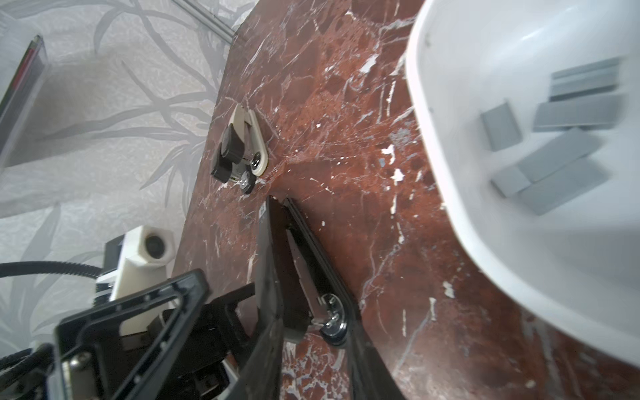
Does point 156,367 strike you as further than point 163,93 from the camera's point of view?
No

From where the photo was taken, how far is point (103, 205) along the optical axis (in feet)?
1.809

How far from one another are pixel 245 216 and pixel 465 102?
12.04 inches

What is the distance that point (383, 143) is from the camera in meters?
0.195

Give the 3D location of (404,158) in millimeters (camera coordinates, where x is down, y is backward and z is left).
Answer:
(-31, -178, -73)

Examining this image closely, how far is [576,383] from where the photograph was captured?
0.312ft

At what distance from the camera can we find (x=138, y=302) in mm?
123

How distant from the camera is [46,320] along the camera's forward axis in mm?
491

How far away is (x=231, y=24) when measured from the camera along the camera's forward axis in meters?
0.711

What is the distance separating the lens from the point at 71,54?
517mm

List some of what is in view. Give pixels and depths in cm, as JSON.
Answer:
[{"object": "staples", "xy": [561, 138], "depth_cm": 11.1}, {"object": "white tub", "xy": [436, 166], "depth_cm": 9.2}, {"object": "counter", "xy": [346, 103], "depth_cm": 24.4}]

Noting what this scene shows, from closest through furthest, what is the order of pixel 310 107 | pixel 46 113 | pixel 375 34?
1. pixel 375 34
2. pixel 310 107
3. pixel 46 113

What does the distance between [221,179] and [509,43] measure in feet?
1.070

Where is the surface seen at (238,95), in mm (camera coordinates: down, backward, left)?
(-227, -519, 167)

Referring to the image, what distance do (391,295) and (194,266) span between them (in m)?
0.437

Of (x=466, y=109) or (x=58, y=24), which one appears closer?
(x=466, y=109)

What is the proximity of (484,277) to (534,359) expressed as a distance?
0.036 meters

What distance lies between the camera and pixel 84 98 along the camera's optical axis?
53.0cm
